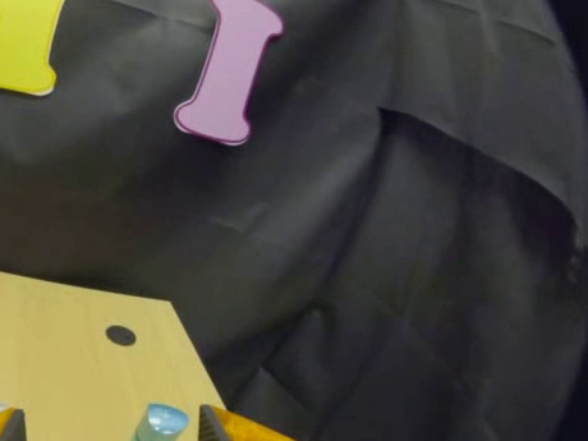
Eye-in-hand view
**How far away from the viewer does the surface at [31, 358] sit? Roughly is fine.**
~48 cm

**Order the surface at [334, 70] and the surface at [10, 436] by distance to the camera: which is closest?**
the surface at [10, 436]

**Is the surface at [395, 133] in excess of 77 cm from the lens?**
yes

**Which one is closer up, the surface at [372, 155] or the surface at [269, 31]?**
the surface at [269, 31]

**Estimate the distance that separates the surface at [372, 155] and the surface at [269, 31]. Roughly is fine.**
~42 cm

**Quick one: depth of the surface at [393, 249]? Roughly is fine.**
~102 cm

